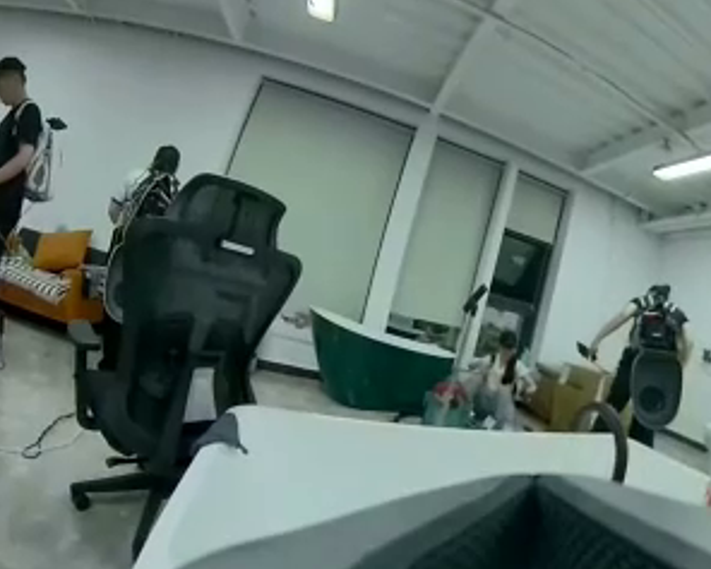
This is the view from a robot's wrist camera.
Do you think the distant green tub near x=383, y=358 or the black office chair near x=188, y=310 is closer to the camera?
The black office chair
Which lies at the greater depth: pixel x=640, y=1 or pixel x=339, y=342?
Pixel x=339, y=342
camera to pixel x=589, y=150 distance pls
3.10m
